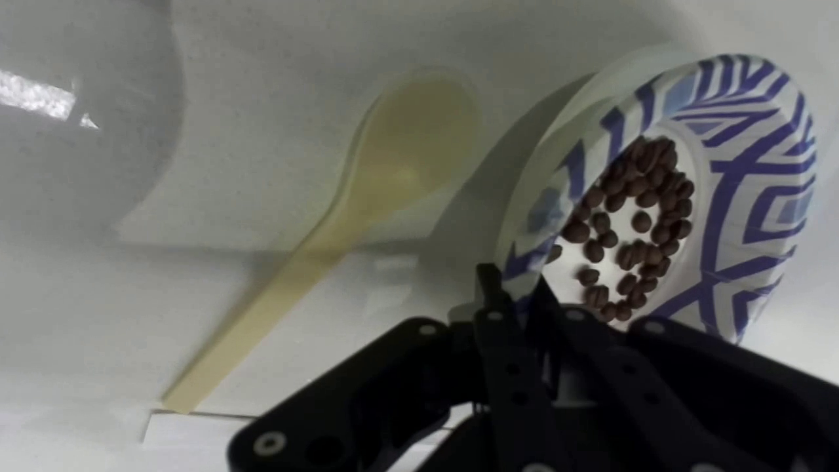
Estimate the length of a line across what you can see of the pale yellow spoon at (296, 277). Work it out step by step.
True size ≈ 15.3 cm
Edge pixels: (183, 412), (460, 85)
Size in the image = √((460 - 183)² + (412 - 85)²) = 429 px
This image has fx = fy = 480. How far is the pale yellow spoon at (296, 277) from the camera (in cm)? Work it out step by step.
Distance from the camera = focal length × true size / size in the image = 480 × 15.3 / 429 = 17.1 cm
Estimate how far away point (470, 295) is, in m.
0.207
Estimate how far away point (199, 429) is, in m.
0.179
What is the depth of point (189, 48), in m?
0.132
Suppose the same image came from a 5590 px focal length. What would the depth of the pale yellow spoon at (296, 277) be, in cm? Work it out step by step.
Distance from the camera = focal length × true size / size in the image = 5590 × 15.3 / 429 = 199.4 cm
